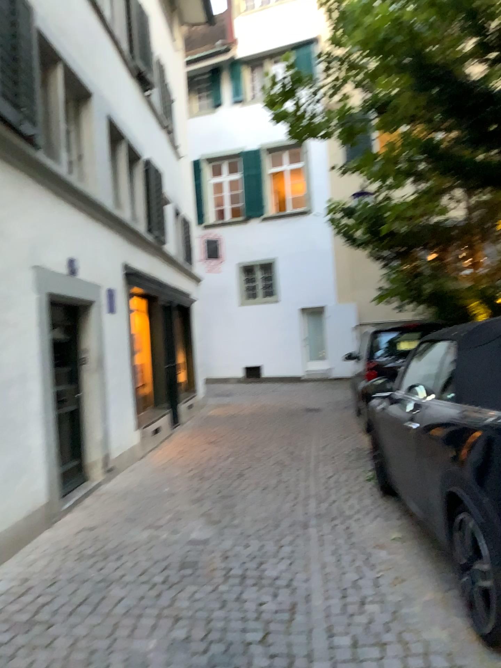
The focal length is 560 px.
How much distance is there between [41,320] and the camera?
4.52 meters

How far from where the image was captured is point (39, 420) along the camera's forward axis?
4.35 m

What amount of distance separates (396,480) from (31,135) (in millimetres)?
3750

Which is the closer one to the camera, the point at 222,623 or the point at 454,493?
the point at 454,493

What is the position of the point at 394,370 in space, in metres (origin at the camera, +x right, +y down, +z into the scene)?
(1.11, 0.34, 4.27)

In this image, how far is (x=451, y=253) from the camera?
12.5ft

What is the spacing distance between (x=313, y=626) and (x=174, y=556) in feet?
4.13

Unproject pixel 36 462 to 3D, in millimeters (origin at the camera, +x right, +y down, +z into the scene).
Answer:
(-1633, 1037, 4262)

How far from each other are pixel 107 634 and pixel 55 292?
3.03 meters

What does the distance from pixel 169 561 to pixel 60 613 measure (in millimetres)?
829

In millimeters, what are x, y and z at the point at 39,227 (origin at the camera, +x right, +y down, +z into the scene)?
(-1728, -819, 4566)

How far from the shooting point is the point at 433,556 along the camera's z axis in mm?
3369

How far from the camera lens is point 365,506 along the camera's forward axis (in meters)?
4.48

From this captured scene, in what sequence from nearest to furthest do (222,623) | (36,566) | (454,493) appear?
(454,493), (222,623), (36,566)

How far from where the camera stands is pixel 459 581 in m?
2.67

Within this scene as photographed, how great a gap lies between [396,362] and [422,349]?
59 centimetres

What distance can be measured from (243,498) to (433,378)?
2402 millimetres

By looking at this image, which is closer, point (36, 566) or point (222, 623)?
point (222, 623)

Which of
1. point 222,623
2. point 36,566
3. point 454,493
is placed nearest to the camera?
point 454,493

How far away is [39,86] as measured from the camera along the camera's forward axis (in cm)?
452

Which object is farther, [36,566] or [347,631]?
[36,566]

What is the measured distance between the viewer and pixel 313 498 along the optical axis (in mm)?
4812

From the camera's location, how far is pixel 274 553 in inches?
144
